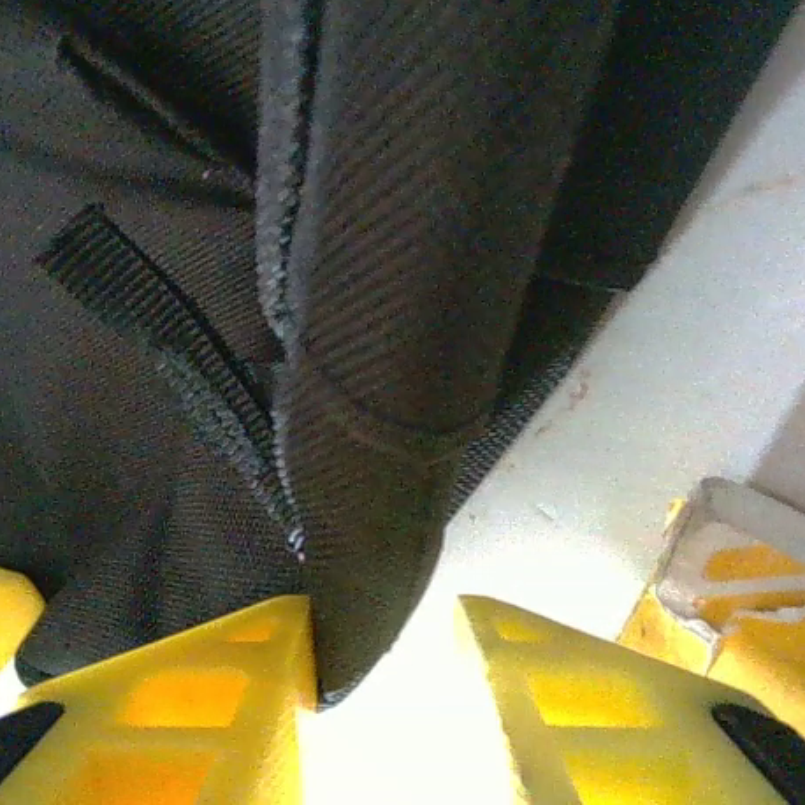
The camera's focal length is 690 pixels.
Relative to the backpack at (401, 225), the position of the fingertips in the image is lower.
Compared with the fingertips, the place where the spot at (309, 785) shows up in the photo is lower.
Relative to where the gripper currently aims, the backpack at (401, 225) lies 0.1 cm to the right and 5.6 cm up.
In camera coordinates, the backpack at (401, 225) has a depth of 6.8 cm.
